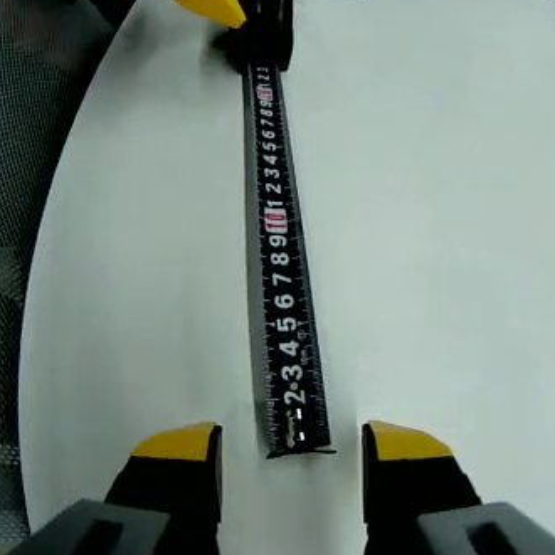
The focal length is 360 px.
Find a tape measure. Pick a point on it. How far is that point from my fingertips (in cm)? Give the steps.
Where the fingertips would meet: at (306, 419), depth ≈ 12.5 cm
Tape measure: at (286, 365), depth ≈ 13.3 cm
Ahead = object depth - fingertip depth = 13.3 - 12.5 = 0.8 cm
Right of the fingertips ≈ -0.8 cm
Down from the fingertips ≈ -2.0 cm
Distance = sqrt(ahead^2 + right^2 + down^2) = sqrt(0.8^2 + (-0.8)^2 + (-2.0)^2) = 2.3 cm
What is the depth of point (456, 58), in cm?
26.3
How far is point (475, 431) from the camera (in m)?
0.14
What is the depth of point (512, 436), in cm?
13.2
